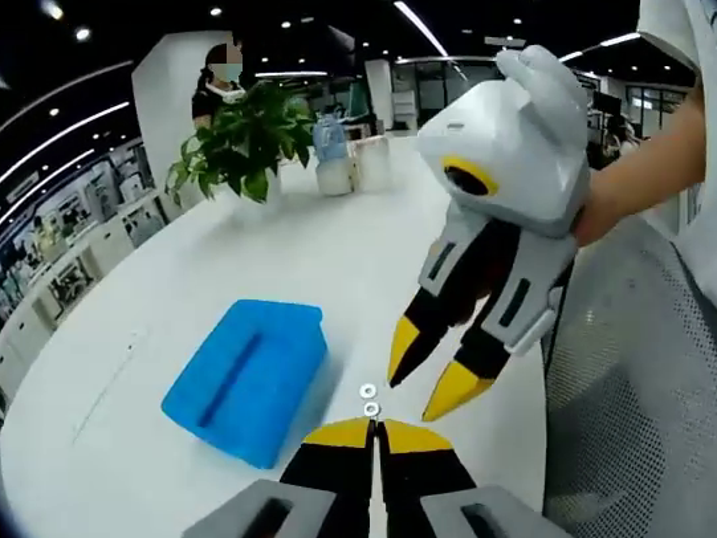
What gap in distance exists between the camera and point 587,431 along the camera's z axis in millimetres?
131

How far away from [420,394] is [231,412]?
0.198 m

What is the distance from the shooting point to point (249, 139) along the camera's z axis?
0.500 metres

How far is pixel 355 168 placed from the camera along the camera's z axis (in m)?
0.691

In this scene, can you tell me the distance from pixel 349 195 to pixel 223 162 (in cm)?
32.8

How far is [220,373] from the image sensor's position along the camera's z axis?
0.277m

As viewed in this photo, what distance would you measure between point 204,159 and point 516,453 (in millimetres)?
740

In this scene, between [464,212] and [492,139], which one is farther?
[464,212]

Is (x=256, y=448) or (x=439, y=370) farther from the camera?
(x=439, y=370)

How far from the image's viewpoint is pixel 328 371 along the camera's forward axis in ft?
0.925

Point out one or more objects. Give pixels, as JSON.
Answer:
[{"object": "grey mesh chair", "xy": [656, 378]}]

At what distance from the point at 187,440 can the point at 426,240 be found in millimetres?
454

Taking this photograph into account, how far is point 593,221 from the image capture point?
0.120 meters

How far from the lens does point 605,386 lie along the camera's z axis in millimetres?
137

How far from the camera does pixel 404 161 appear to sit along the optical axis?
0.921m

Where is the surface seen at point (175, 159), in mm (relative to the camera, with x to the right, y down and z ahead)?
(-2021, -1207, 2424)

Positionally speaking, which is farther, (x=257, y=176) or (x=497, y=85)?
(x=257, y=176)

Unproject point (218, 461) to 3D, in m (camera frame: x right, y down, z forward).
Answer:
(-0.143, 0.187, 0.202)
